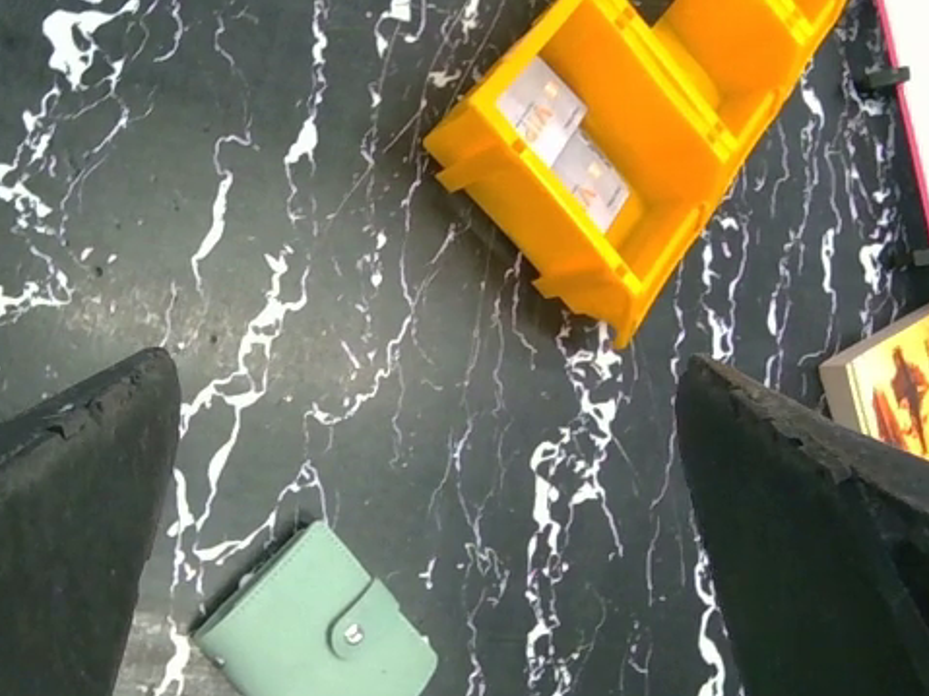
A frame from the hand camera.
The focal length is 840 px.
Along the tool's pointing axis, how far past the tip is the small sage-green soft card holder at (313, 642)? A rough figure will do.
In the gripper's forward direction, the gap from the tips to the small sage-green soft card holder measures 4 cm.
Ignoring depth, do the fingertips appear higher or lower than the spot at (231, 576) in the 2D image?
In the 2D image, the fingertips appear higher than the spot at (231, 576).
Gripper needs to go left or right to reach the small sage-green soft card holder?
To line up with the small sage-green soft card holder, the gripper must shift left.
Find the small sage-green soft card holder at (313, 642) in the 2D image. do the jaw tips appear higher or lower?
In the 2D image, the jaw tips appear higher than the small sage-green soft card holder at (313, 642).
